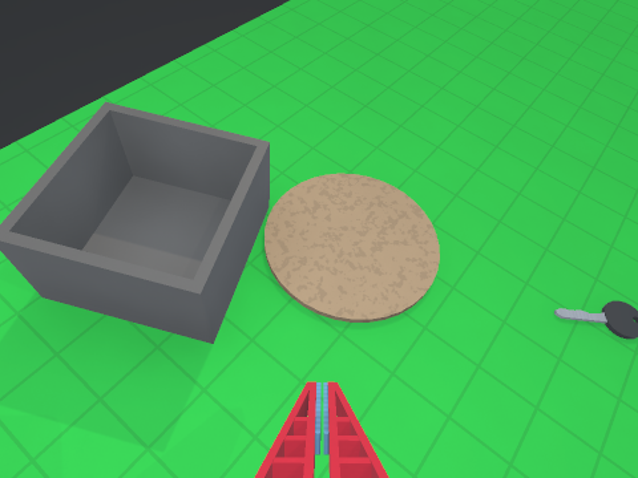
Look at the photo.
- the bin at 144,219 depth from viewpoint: 253 millimetres
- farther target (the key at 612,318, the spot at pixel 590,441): The key at 612,318
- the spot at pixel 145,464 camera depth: 186 millimetres
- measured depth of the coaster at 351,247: 255 millimetres
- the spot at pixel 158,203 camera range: 261 millimetres
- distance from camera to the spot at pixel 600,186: 311 millimetres
